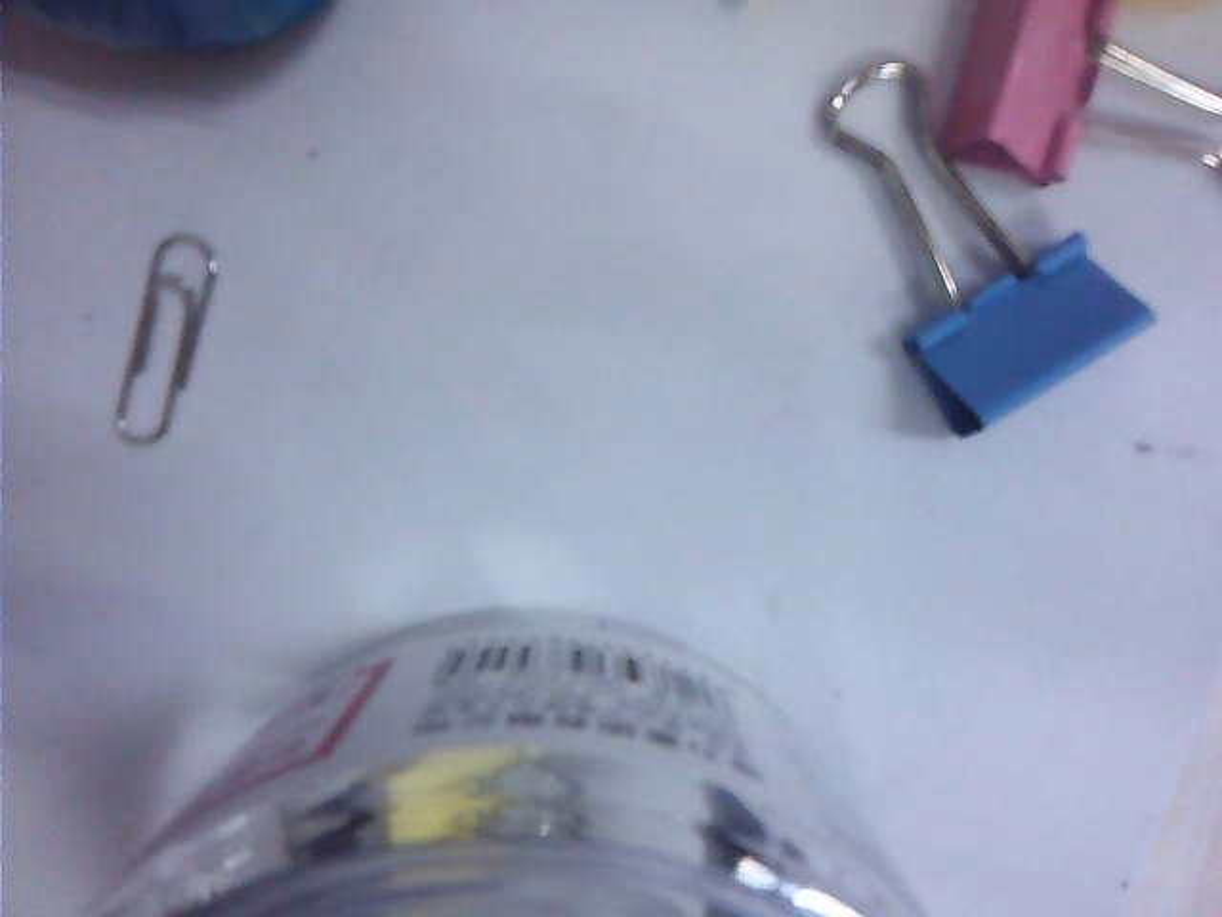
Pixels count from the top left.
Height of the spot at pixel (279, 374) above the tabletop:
0 millimeters.
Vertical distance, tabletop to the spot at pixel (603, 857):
48 millimeters.
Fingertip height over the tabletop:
27 millimeters.
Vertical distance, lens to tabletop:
118 millimeters.
